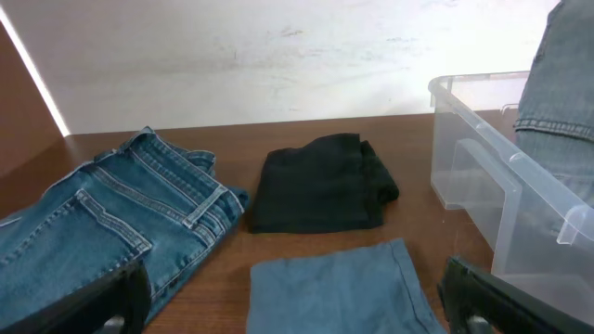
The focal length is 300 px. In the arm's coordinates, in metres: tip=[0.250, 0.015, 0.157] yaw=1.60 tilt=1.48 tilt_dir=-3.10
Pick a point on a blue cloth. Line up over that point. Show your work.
Blue cloth: pixel (349, 291)
Going straight down, the gripper lands: below the image
Offset right in the image ~ 0.032 m
Offset up in the image ~ 0.087 m
Image right, in the arm's axes = (cos(yaw), sin(yaw)) = (cos(1.60), sin(1.60)) = (-0.029, 1.000)
Image up, in the arm's axes = (-sin(yaw), cos(yaw)) = (-1.000, -0.029)
Move = offset right * image right + offset up * image up = 0.032 * (-0.029, 1.000) + 0.087 * (-1.000, -0.029) = (-0.088, 0.029) m
New position = tip + move = (0.250, 0.015) + (-0.088, 0.029) = (0.162, 0.044) m
Distance to move = sqrt((-0.088)**2 + 0.029**2) = 0.093 m
Lined up before moving (within 0.02 m)? 0.093 >= 0.02, so no
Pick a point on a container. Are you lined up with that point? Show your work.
Container: pixel (533, 219)
Going straight down, the gripper lands: below the image
Offset right in the image ~ 0.165 m
Offset up in the image ~ 0.101 m
Image right, in the arm's axes = (cos(yaw), sin(yaw)) = (cos(1.60), sin(1.60)) = (-0.029, 1.000)
Image up, in the arm's axes = (-sin(yaw), cos(yaw)) = (-1.000, -0.029)
Move = offset right * image right + offset up * image up = 0.165 * (-0.029, 1.000) + 0.101 * (-1.000, -0.029) = (-0.106, 0.162) m
New position = tip + move = (0.250, 0.015) + (-0.106, 0.162) = (0.144, 0.177) m
Distance to move = sqrt((-0.106)**2 + 0.162**2) = 0.194 m
Lined up (within 0.02 m)? 0.194 >= 0.02, so no
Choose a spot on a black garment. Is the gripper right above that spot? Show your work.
Black garment: pixel (327, 186)
Going straight down, the gripper lands: below the image
Offset right in the image ~ 0.026 m
Offset up in the image ~ 0.259 m
Image right, in the arm's axes = (cos(yaw), sin(yaw)) = (cos(1.60), sin(1.60)) = (-0.029, 1.000)
Image up, in the arm's axes = (-sin(yaw), cos(yaw)) = (-1.000, -0.029)
Move = offset right * image right + offset up * image up = 0.026 * (-0.029, 1.000) + 0.259 * (-1.000, -0.029) = (-0.260, 0.018) m
New position = tip + move = (0.250, 0.015) + (-0.260, 0.018) = (-0.010, 0.033) m
Distance to move = sqrt((-0.260)**2 + 0.018**2) = 0.261 m
Lined up (within 0.02 m)? 0.261 >= 0.02, so no
